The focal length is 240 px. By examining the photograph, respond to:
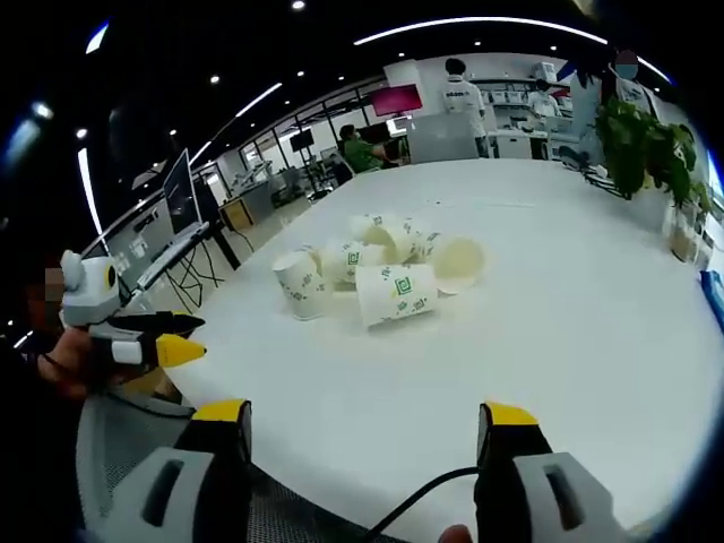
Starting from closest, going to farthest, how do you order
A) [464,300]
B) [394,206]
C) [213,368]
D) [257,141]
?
[464,300]
[213,368]
[394,206]
[257,141]

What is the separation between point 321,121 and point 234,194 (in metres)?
2.50

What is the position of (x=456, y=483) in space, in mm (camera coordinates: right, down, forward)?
(69, 147, 123)

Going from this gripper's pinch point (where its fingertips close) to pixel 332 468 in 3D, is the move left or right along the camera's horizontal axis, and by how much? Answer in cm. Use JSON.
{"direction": "left", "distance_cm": 3.9}

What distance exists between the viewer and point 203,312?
0.47 m

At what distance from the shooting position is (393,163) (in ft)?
7.19

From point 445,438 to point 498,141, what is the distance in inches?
109.91

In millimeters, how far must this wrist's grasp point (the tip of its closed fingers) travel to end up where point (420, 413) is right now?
86

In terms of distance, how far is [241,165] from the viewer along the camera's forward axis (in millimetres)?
4881

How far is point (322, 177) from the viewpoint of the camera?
4.41 metres

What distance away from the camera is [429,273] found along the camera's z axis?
25.2 cm

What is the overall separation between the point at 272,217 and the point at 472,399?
15.973 feet

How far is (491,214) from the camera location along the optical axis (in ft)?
1.40

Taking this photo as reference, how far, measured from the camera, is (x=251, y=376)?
0.27m

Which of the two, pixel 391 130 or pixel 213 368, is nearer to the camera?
pixel 213 368

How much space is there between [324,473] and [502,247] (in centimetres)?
38.4

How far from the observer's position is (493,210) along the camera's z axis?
43.8 centimetres

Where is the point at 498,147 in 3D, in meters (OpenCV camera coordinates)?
(1.450, -1.521, 1.930)

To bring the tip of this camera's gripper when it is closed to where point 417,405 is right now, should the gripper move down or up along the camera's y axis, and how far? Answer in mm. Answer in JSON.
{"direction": "down", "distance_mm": 49}

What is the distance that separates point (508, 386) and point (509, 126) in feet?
15.92

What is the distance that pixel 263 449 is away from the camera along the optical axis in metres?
0.18

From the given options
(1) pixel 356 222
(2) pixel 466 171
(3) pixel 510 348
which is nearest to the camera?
(3) pixel 510 348

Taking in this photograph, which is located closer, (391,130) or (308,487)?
(308,487)

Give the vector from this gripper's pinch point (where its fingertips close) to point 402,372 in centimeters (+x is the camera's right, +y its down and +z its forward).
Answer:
(2.7, 2.9, 9.6)

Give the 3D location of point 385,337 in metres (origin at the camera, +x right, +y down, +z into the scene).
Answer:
(0.024, 0.056, 0.267)

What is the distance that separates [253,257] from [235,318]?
0.967ft

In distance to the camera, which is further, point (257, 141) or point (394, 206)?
point (257, 141)
